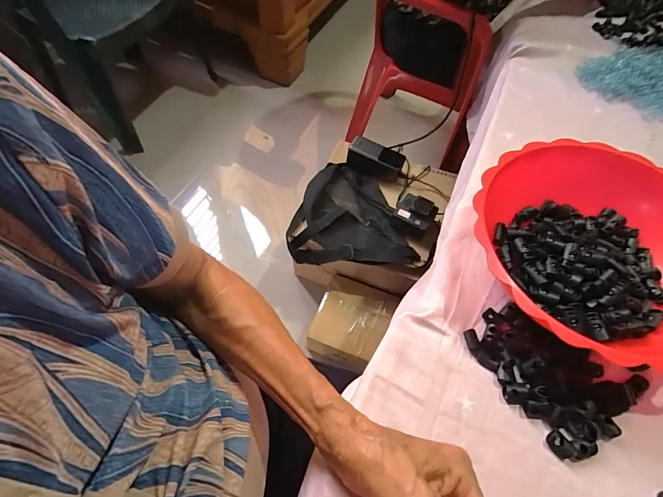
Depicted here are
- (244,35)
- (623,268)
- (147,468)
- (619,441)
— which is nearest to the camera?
(147,468)

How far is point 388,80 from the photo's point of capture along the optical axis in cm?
96.2

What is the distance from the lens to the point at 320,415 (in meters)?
0.265

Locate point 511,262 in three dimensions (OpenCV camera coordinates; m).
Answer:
(0.193, 0.015, 0.379)

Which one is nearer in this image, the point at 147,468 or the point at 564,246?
the point at 147,468

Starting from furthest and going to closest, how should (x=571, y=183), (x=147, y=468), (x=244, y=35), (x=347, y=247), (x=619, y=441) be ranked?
1. (x=244, y=35)
2. (x=347, y=247)
3. (x=571, y=183)
4. (x=619, y=441)
5. (x=147, y=468)

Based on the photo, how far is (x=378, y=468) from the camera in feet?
0.751

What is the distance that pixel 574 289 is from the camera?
358mm

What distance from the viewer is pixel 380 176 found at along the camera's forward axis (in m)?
0.862

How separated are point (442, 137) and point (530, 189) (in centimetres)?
79.5

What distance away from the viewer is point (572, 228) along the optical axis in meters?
0.401

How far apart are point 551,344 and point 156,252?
14.48 inches

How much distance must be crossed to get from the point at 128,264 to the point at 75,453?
0.116 m

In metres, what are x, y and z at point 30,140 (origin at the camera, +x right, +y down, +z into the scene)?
(-0.133, -0.048, 0.161)

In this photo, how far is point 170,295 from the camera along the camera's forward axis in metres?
0.359

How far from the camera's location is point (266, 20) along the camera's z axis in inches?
42.58

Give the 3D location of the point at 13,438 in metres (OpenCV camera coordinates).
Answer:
(-0.152, 0.091, 0.173)

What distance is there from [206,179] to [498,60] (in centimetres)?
147.3

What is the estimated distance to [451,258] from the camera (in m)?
0.408

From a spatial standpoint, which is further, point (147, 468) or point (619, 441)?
point (619, 441)

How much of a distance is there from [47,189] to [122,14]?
3.398ft

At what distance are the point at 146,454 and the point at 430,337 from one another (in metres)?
0.252
